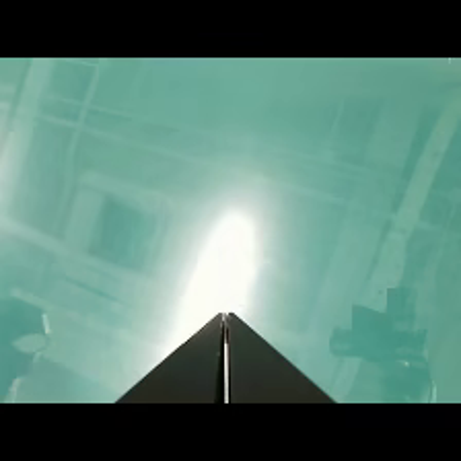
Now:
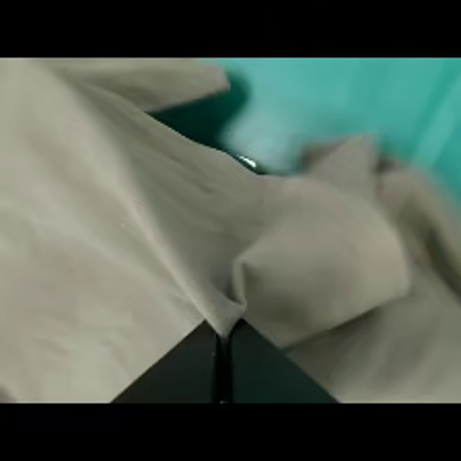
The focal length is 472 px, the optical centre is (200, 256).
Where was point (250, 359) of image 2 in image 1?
on the gripper
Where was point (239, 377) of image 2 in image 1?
on the gripper
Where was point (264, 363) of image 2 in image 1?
on the gripper
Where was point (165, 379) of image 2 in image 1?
on the gripper
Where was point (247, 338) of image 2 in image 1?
on the gripper
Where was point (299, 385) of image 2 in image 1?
on the gripper
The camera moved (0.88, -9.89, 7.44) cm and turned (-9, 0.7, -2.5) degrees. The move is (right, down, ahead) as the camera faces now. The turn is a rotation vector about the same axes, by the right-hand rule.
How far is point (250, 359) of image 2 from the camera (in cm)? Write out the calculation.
Same point in image 1: it moves with the camera, so can't triangulate
Estimated depth ~ 12.8 cm
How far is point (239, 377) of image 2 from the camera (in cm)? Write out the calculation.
Same point in image 1: it moves with the camera, so can't triangulate
Estimated depth ~ 11.9 cm
